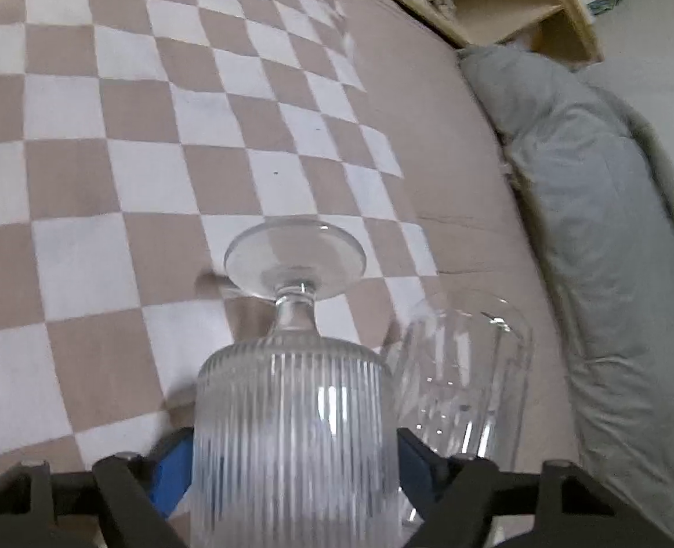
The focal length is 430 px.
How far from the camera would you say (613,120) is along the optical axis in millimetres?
784

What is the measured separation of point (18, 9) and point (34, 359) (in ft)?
0.61

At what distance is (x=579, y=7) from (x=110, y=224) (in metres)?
1.06

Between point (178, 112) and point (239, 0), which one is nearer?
point (178, 112)

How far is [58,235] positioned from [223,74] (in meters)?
0.14

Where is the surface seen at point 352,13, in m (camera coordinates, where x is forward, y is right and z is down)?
(0.530, 0.029, -0.369)

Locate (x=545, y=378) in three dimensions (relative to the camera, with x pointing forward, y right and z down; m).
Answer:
(0.632, 0.343, 0.158)

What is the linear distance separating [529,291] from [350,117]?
1.686 feet

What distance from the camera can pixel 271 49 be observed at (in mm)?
274

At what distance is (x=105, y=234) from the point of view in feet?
0.50

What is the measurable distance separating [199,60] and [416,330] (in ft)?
0.67

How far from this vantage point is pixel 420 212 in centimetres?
47.8

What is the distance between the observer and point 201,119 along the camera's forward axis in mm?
209

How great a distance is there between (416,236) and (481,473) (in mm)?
241

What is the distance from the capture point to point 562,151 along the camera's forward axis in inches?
28.71

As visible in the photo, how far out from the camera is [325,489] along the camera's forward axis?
3.81 inches

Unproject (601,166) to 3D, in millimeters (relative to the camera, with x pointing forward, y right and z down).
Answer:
(722, 522, -226)

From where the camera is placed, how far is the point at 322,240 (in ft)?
0.45

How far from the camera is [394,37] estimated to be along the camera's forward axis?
60.8cm

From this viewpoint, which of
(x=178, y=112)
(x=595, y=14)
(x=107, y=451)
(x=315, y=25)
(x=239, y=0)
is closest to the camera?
(x=107, y=451)

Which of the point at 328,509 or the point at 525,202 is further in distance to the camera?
the point at 525,202

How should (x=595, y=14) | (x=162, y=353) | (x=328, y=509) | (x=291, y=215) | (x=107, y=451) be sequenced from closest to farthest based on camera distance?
1. (x=328, y=509)
2. (x=107, y=451)
3. (x=162, y=353)
4. (x=291, y=215)
5. (x=595, y=14)

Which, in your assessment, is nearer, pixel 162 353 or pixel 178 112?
pixel 162 353
